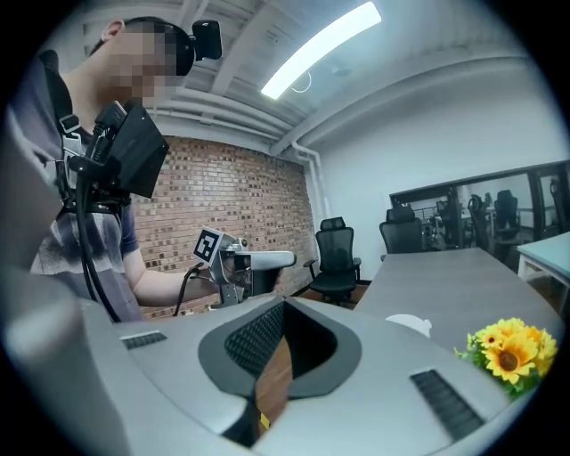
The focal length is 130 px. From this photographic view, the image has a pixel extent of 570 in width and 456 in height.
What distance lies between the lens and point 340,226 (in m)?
1.652

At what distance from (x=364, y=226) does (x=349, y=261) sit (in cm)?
62.5

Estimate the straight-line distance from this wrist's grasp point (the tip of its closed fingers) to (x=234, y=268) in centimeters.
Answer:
16.3

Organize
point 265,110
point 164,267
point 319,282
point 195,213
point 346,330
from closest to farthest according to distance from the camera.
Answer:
point 346,330, point 164,267, point 195,213, point 319,282, point 265,110

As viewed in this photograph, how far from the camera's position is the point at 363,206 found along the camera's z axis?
1.780 meters

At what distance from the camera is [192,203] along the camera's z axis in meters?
1.182

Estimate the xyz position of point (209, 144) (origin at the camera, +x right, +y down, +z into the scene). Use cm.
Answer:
(-91.7, -99.2, 134.4)

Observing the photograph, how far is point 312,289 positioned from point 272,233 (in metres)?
0.868

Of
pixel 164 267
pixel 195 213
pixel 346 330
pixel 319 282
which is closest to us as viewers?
pixel 346 330

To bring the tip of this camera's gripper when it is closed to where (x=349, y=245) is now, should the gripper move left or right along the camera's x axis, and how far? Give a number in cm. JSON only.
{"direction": "right", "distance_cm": 79.9}

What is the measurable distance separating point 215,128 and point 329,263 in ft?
7.538

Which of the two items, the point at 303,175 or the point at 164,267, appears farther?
the point at 303,175

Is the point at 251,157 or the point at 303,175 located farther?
the point at 303,175

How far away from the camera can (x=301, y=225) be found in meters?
2.246

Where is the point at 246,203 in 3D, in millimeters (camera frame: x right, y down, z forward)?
(-487, -287, 1605)

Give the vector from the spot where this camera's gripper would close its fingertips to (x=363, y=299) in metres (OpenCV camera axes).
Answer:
(0.329, 0.248, 0.361)

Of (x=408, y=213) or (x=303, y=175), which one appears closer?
(x=408, y=213)

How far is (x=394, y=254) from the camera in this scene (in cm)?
89.3

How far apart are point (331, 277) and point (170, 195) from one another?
6.337 ft

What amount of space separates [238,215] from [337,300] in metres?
1.506

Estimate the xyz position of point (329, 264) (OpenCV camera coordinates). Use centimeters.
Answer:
(56.2, 48.4, 165.9)

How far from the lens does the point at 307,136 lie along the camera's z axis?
5.672 feet

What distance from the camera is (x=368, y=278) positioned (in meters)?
1.812

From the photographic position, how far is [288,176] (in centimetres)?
220.5

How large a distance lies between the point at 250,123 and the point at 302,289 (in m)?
2.496

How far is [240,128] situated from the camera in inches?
55.40

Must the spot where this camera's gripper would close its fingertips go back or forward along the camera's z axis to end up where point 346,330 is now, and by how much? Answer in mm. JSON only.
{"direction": "back", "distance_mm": 47}
